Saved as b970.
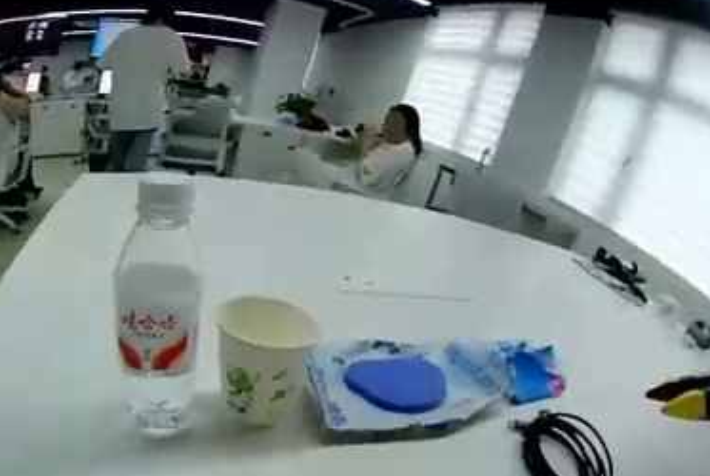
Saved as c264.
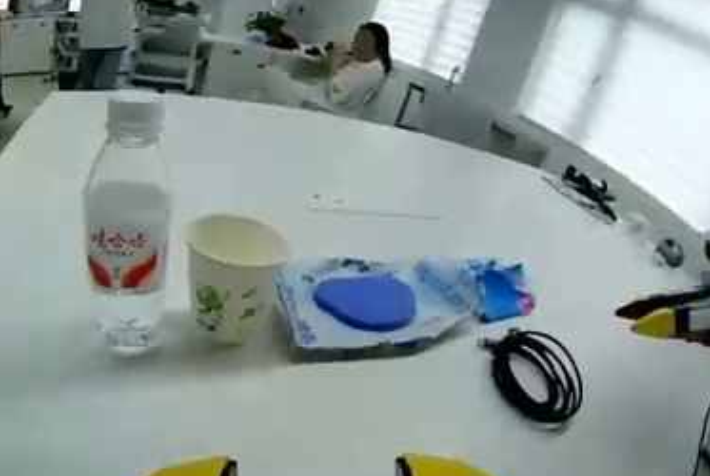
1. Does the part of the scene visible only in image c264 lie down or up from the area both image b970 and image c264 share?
down
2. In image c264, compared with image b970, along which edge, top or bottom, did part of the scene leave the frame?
top
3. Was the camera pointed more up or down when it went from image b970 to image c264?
down
